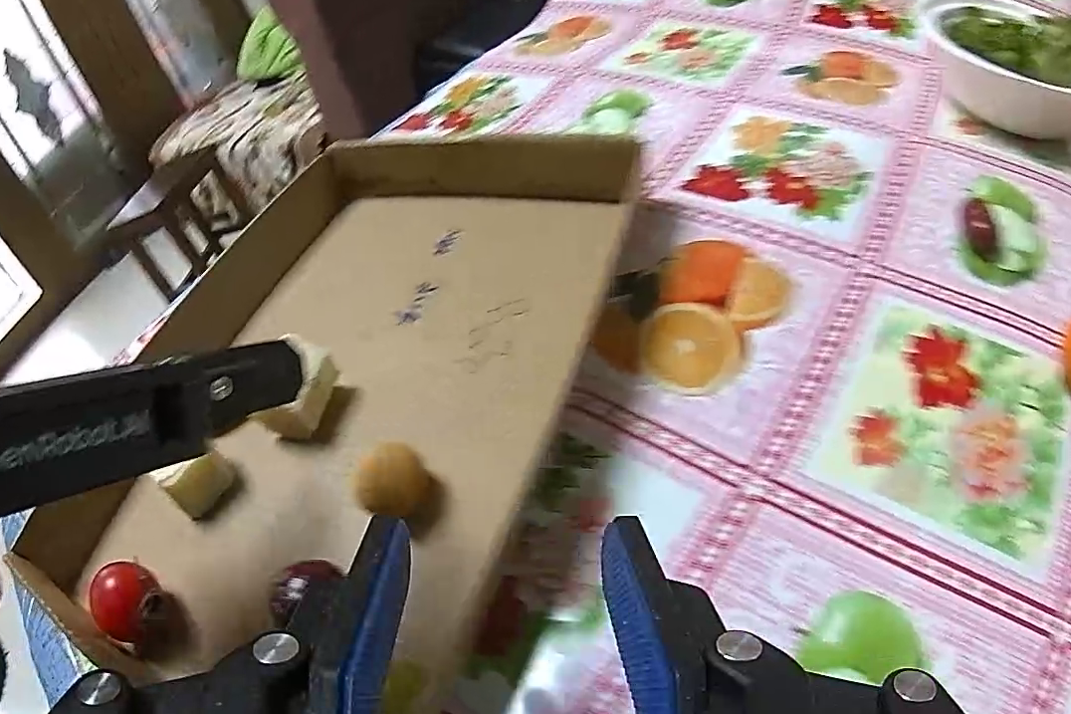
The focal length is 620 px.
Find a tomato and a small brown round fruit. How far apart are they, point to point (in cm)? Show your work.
Tomato: at (127, 602), depth ≈ 18.5 cm
Small brown round fruit: at (387, 481), depth ≈ 20.0 cm
Gap across the image ≈ 11.1 cm
Depth gap = 20.0 - 18.5 = 1.5 cm
Distance = √(gap across the image² + depth gap²) = √(11.1² + 1.5²) = 11.2 cm
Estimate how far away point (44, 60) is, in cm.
200.9
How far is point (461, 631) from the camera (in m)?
0.148
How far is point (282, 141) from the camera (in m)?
1.633
